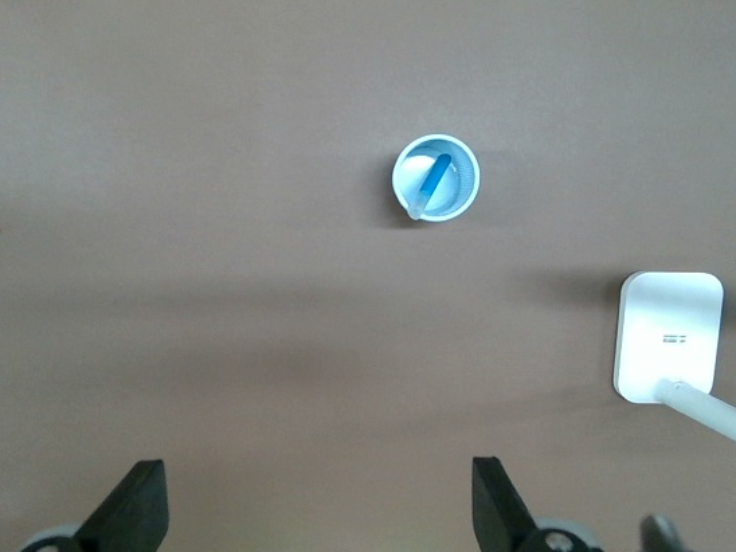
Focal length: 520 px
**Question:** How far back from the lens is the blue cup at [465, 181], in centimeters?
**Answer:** 59

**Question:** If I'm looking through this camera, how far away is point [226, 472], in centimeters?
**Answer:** 69

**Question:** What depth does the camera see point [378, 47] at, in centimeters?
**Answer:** 62

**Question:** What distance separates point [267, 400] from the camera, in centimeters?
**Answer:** 68

